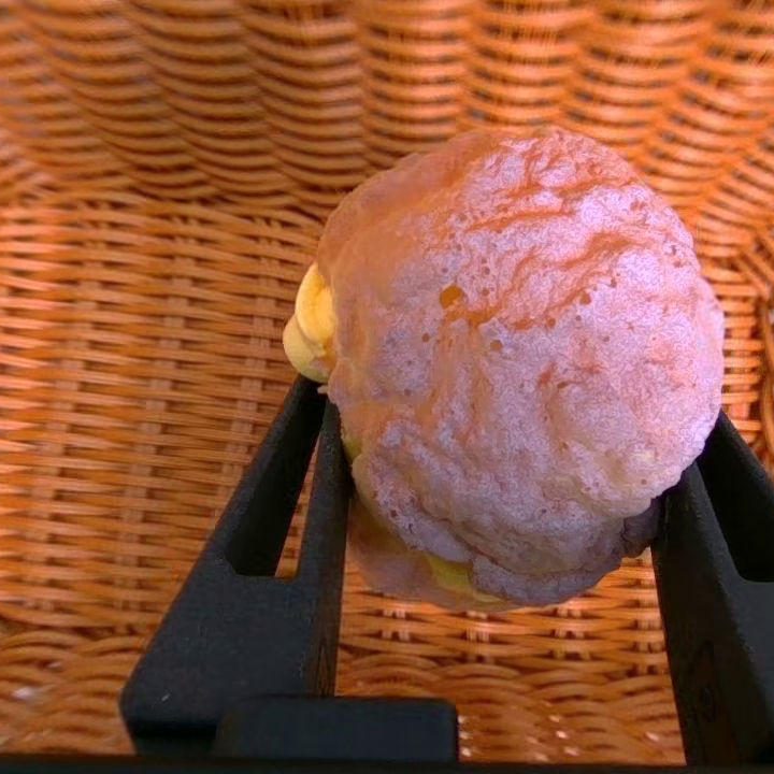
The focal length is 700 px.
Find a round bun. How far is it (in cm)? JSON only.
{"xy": [524, 388], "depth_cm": 8.4}
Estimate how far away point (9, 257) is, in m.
0.20
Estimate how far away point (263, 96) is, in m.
0.16
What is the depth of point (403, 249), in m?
0.09
